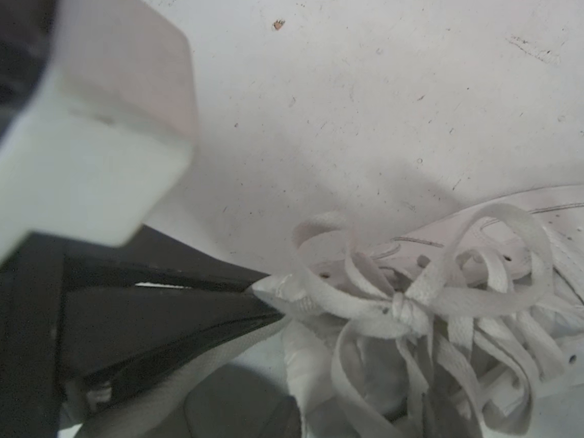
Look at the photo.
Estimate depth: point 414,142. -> About 0.229 meters.
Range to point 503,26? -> About 0.234 meters.
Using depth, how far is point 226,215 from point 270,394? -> About 0.116 meters.
